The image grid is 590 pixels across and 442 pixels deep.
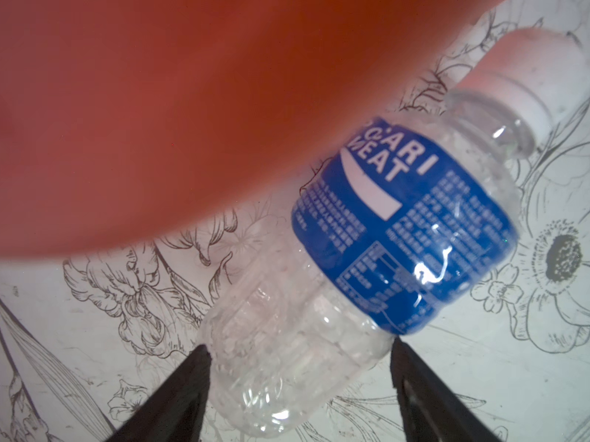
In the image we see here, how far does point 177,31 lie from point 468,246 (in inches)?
6.02

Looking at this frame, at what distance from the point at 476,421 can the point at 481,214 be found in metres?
0.048

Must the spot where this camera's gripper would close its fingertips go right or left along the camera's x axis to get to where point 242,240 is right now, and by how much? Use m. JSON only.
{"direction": "left", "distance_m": 0.034}

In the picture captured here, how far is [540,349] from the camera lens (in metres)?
0.131

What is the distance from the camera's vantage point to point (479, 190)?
0.065 m

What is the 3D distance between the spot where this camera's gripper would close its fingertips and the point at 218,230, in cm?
8.5

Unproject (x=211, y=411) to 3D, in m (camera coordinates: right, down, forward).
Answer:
(-0.062, 0.131, 0.188)

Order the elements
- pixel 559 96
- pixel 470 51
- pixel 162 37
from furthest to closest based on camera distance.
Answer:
pixel 162 37
pixel 470 51
pixel 559 96

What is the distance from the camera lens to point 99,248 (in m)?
0.169

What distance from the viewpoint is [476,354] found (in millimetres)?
139

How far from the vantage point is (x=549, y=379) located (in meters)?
0.134

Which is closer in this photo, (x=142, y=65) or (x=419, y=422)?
(x=419, y=422)

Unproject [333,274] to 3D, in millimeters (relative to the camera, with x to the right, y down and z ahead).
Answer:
(12, 15, 74)

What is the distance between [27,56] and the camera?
144 millimetres

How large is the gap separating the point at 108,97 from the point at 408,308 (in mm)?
176

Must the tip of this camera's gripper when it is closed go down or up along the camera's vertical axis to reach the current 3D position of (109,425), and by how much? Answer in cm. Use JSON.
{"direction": "down", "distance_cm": 11.1}

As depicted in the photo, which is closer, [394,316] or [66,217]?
[394,316]

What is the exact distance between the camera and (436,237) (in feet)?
0.220

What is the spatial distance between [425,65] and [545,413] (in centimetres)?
19.0

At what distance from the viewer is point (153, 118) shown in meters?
0.138

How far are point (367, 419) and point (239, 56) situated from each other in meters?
0.215

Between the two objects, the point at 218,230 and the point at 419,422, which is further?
the point at 218,230

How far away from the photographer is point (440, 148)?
6.8 centimetres

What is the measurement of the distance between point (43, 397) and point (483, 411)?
337 mm

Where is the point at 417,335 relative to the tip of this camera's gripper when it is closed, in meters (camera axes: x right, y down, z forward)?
(0.068, 0.013, 0.047)

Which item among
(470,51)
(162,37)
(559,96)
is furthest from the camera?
(162,37)

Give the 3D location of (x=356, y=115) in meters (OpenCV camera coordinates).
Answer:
(0.029, -0.047, 0.118)
